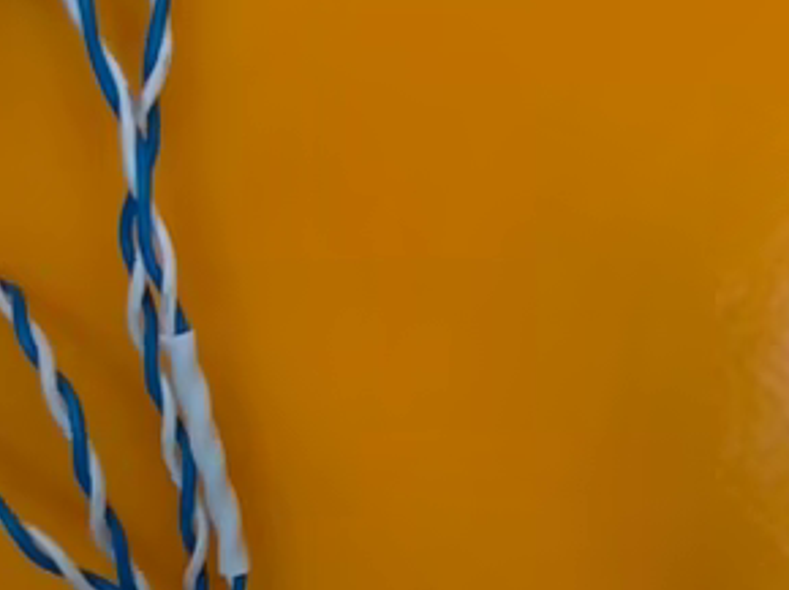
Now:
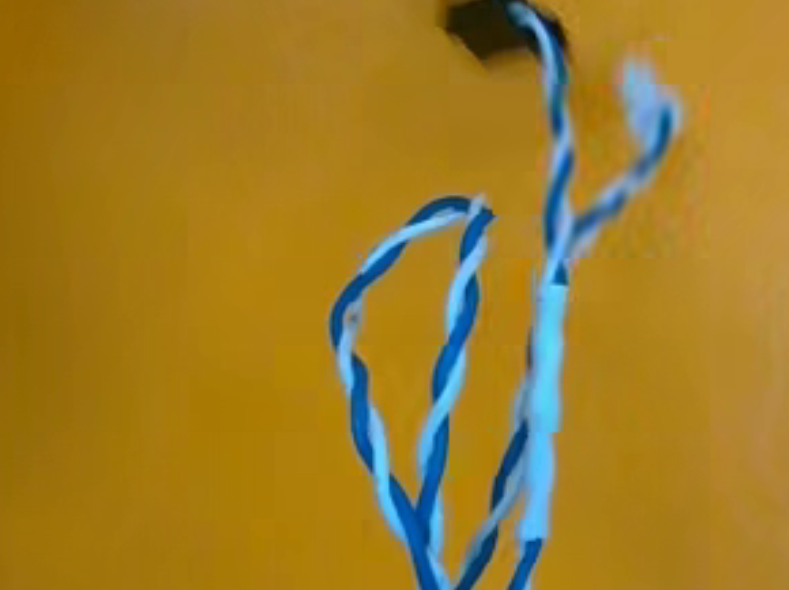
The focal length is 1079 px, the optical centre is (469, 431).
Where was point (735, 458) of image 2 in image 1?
[644, 567]
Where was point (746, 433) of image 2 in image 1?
[658, 537]
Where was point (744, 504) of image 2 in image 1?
out of view
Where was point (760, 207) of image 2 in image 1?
[672, 258]
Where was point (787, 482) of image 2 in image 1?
out of view
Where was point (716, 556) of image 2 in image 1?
out of view
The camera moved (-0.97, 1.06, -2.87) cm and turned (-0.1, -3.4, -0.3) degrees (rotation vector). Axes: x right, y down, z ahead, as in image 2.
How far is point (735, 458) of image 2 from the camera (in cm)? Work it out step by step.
In image 1: (644, 567)
Lens distortion: small
Without the rotation = (644, 567) rotated by (0.1, 3.4, 0.3) degrees = (710, 568)
Parallax in y = 568 - 458 = 110 px
Pixels from centre = 568 - 431 = 137 px
Depth = (focal length * move down - pixels from centre * move ahead) / parallax = (1079 * 1.06 - 137 * (-2.87)) / 110 = (1143.74 - (-393.19)) / 110 = 1536.93 / 110 = 14.0 cm
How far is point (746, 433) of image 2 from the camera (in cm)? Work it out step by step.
In image 1: (658, 537)
Lens distortion: small
Without the rotation = (658, 537) rotated by (0.1, 3.4, 0.3) degrees = (724, 538)
Parallax in y = 538 - 433 = 105 px
Pixels from centre = 538 - 431 = 107 px
Depth = (focal length * move down - pixels from centre * move ahead) / parallax = (1079 * 1.06 - 107 * (-2.87)) / 105 = (1143.74 - (-307.09)) / 105 = 1450.83 / 105 = 13.8 cm
